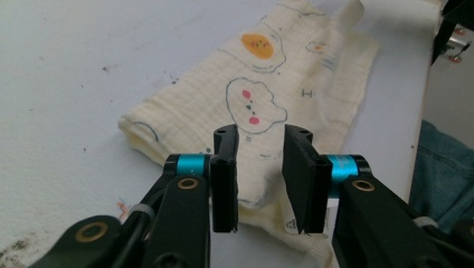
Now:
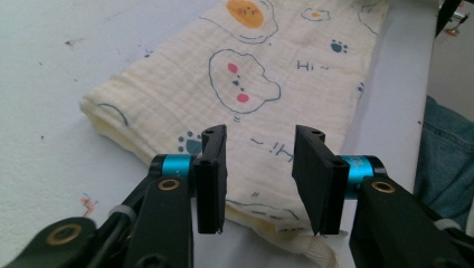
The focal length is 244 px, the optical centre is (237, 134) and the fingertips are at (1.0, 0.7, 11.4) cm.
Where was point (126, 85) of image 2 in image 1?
[157, 107]
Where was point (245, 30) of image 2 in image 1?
[257, 61]
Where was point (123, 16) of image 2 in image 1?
[151, 45]
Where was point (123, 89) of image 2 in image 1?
[154, 111]
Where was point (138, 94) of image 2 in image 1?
[166, 115]
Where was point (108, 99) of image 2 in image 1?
[142, 119]
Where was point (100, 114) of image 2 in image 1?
[135, 131]
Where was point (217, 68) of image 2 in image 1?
[233, 94]
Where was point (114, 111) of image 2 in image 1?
[147, 128]
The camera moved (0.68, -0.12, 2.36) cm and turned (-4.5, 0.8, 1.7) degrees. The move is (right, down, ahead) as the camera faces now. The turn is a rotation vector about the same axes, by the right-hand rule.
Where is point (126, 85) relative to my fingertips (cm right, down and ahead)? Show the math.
In image 1: (157, 107)
Lens distortion: small
Corrected for the turn = (157, 107) rotated by (4.5, -0.8, -1.7) degrees = (151, 90)
Parallax in x = 151 - 126 = 25 px
Pixels from centre = 151 - 237 = -86 px
Depth = (focal length * move right - pixels from centre * move ahead) / parallax = (244 * 0.68 - (-86) * 2.36) / 25 = (165.92 - (-202.96)) / 25 = 368.88 / 25 = 14.8 cm
Right of the camera = (x - centre x) * depth / focal length = (126 - 237) * 14.8 / 244 = -6.7 cm
Down from the camera = (y - centre y) * depth / focal length = (85 - 134) * 14.8 / 244 = -3.0 cm
From the fingertips = (right, down, depth) - fingertips = (-6.7, -3.0, 14.8) - (1.0, 0.7, 11.4) = (-7.7, -3.7, 3.4) cm
If I closed now, would that point be between the fingertips? no
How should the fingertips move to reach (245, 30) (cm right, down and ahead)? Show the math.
In image 1: (257, 61)
Lens distortion: small
Corrected for the turn = (257, 61) rotated by (4.5, -0.8, -1.7) degrees = (252, 39)
Parallax in y = 39 - 30 = 9 px, too small to triangulate
Depth by eye ≈ 21.2 cm
Right of the camera = (x - centre x) * depth / focal length = (245 - 237) * 21.2 / 244 = 0.7 cm
Down from the camera = (y - centre y) * depth / focal length = (30 - 134) * 21.2 / 244 = -9.0 cm
From the fingertips = (right, down, depth) - fingertips = (0.7, -9.0, 21.2) - (1.0, 0.7, 11.4) = (-0.3, -9.7, 9.8) cm
If I closed now, would that point be between the fingertips? no
